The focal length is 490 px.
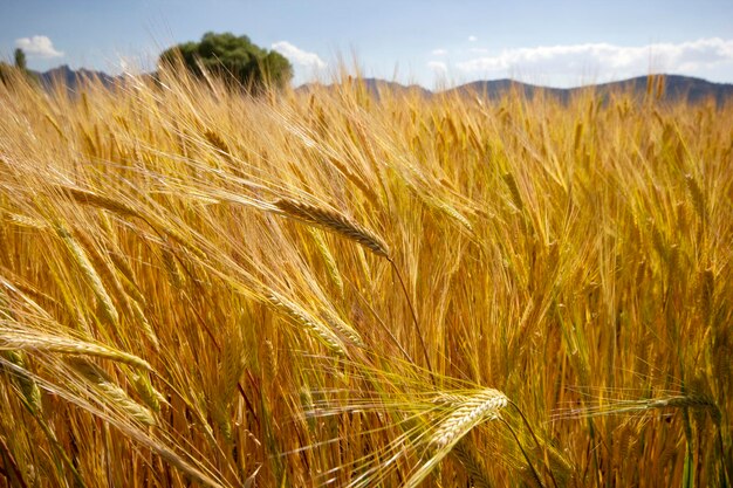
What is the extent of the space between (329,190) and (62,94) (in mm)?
3044

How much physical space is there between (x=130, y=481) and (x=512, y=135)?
214cm

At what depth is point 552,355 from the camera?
109 cm

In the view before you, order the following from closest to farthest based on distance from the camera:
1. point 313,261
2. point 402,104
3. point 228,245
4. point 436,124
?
point 228,245 → point 313,261 → point 436,124 → point 402,104

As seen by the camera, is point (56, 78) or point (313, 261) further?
point (56, 78)

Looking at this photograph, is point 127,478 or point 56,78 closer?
point 127,478

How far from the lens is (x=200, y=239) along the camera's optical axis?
85 centimetres

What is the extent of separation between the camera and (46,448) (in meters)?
0.94

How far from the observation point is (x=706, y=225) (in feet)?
3.79

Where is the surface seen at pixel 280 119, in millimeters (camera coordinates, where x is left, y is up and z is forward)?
(232, 335, 1328)

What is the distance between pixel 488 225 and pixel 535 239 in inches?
4.5

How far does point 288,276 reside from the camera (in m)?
0.83

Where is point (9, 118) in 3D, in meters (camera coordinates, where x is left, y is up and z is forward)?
(0.96, 0.34, 1.32)

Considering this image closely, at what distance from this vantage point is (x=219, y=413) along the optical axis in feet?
2.58

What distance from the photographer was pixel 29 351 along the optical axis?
0.71 meters

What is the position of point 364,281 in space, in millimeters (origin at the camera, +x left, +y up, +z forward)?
(4, -80, 1056)

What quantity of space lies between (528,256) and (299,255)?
53cm

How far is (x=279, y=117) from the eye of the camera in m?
1.33

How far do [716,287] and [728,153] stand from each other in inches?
75.1

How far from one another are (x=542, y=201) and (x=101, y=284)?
3.86ft

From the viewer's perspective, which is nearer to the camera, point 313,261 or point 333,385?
point 333,385

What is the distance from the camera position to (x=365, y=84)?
3031 mm

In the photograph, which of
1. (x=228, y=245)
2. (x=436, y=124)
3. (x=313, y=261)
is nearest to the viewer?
(x=228, y=245)
